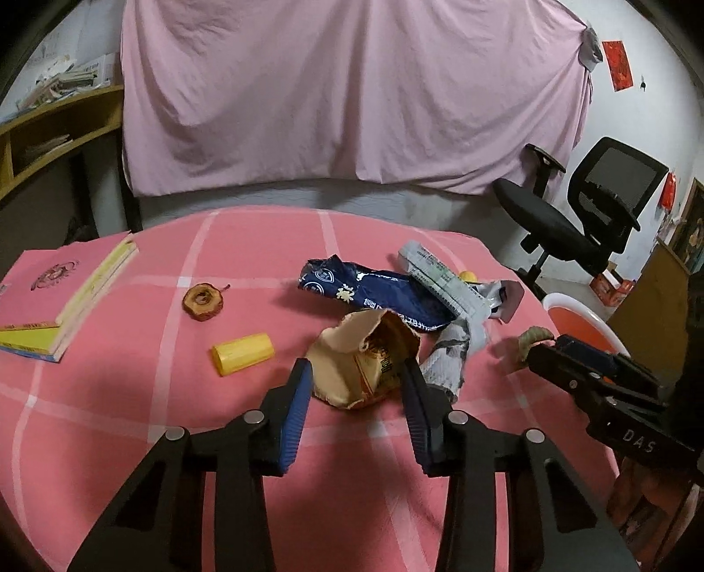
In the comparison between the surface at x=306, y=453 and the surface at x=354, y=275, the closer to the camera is the surface at x=306, y=453.
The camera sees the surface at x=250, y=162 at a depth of 30.5 inches.
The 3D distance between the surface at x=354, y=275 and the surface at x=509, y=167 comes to 45.4 inches.
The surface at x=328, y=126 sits 28.6 inches from the camera.
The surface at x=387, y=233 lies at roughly 9.6 inches from the camera.
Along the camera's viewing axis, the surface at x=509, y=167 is 36.3 inches out.
